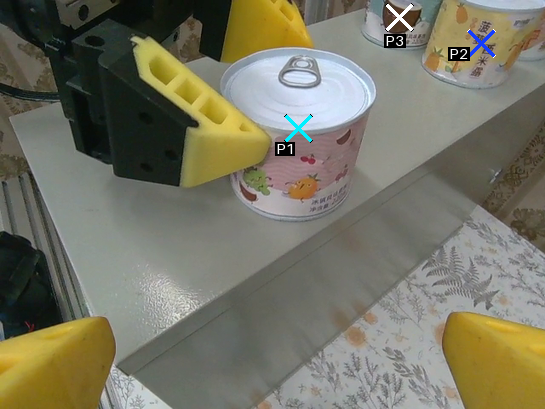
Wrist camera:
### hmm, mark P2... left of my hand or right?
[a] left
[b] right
b

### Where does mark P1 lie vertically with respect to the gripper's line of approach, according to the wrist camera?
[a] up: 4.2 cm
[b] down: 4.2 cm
a

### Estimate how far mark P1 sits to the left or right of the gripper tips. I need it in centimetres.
Right: 0.9 cm

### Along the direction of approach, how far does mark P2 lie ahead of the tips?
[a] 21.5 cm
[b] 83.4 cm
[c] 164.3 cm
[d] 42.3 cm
a

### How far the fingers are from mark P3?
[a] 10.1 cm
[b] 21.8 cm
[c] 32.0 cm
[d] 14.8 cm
c

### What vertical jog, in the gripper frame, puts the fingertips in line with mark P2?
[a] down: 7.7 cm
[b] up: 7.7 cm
b

